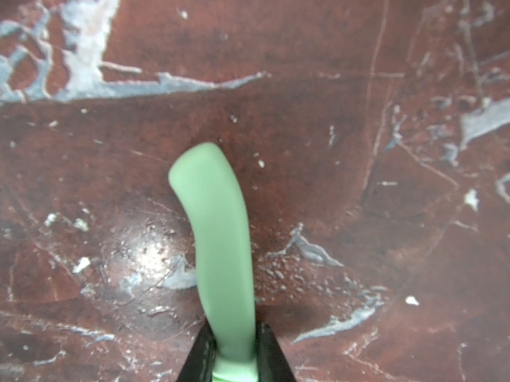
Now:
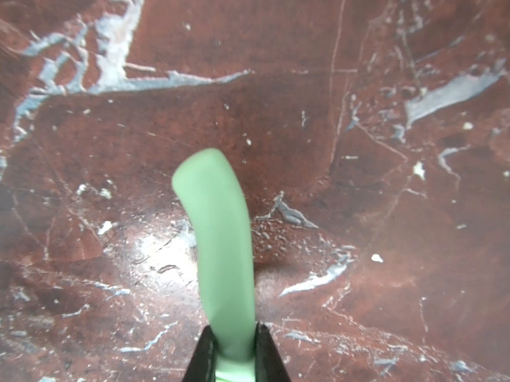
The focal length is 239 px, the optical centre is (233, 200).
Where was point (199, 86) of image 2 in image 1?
[199, 92]
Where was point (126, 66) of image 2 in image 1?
[102, 66]
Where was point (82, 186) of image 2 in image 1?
[51, 215]
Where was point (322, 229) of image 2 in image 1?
[348, 268]
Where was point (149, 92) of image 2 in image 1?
[134, 99]
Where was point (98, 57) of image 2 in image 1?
[66, 53]
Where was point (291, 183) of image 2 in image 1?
[312, 214]
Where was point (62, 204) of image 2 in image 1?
[27, 237]
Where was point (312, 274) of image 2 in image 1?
[333, 318]
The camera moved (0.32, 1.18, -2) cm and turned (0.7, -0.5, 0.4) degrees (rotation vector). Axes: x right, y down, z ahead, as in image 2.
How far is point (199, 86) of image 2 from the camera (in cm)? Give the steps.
Same point in image 1: (199, 92)
Lens distortion: small, but non-square pixels can throw off triangulation
Depth by eye ≈ 8.9 cm
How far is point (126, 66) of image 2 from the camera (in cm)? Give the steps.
Same point in image 1: (102, 66)
Lens distortion: small, but non-square pixels can throw off triangulation
Depth by eye ≈ 8.7 cm
